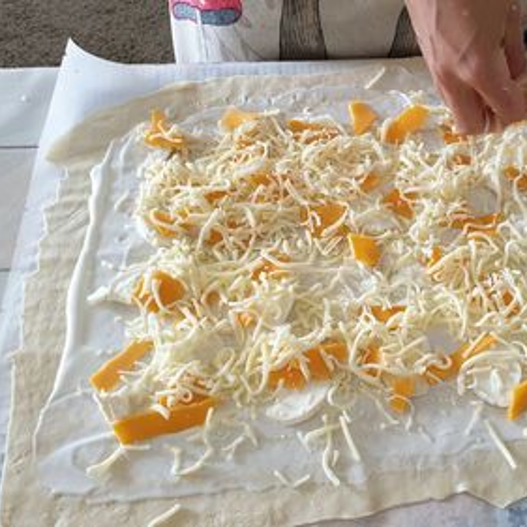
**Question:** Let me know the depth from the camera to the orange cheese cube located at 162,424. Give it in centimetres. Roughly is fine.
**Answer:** 76 centimeters.

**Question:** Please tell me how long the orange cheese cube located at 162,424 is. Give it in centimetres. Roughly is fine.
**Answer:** 6 centimeters.

